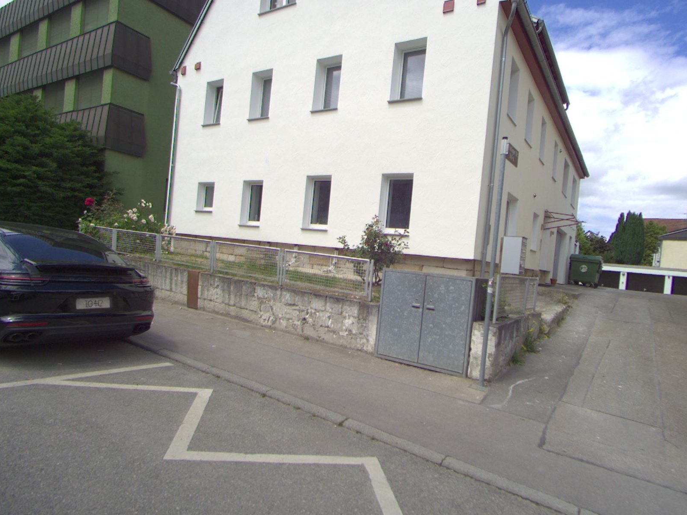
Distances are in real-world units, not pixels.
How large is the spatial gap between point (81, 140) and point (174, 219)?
4.63 m

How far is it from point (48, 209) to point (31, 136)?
226 cm

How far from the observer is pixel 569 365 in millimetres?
5973

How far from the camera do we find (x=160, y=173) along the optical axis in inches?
693

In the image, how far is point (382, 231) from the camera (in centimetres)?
840

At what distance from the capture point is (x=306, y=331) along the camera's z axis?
6869mm

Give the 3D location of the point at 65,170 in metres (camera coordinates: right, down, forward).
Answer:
(-9.23, -2.79, 14.79)

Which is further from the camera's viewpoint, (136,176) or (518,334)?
(136,176)

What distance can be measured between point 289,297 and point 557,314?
5237 millimetres

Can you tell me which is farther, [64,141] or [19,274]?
[64,141]

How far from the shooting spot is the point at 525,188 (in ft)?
35.2

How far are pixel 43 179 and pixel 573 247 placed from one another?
71.8ft

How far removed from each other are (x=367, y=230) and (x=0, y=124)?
1184 cm

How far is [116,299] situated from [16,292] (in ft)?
2.93

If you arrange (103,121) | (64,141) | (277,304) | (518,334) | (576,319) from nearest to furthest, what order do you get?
(518,334) → (277,304) → (576,319) → (64,141) → (103,121)

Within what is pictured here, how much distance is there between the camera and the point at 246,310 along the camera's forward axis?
7.71 metres

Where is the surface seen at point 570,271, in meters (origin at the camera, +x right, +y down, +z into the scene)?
(11.16, 0.64, 20.16)

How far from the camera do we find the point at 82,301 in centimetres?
478

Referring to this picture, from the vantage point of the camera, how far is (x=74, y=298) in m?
4.39

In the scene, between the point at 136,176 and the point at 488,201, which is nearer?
the point at 488,201

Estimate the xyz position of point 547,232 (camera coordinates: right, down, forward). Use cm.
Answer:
(721, -86, 1461)

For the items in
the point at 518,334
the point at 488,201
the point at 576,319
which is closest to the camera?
the point at 518,334

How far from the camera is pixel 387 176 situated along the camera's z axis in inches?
367
